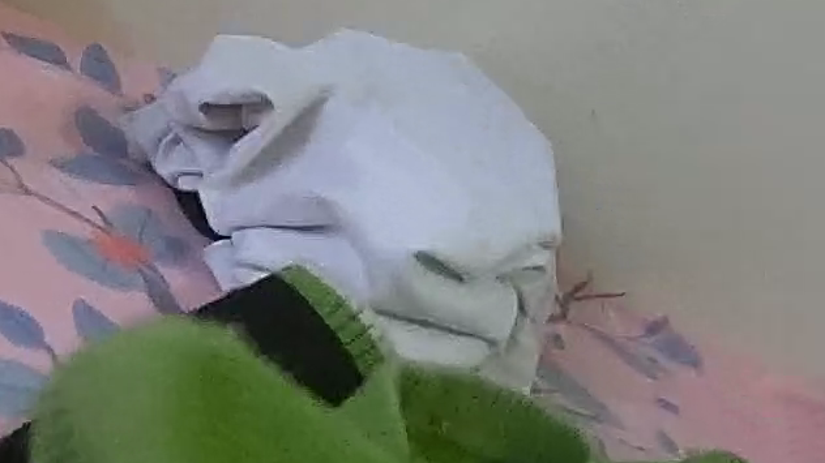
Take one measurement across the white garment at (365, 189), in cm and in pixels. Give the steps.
Physical span ≈ 20.3 cm
Edge pixels: (128, 128), (558, 239)
Span in the image = sqrt((558 - 128)^2 + (239 - 128)^2) = 444 px
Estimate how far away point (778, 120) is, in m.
0.551
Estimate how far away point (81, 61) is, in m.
0.521
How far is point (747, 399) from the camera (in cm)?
61.8
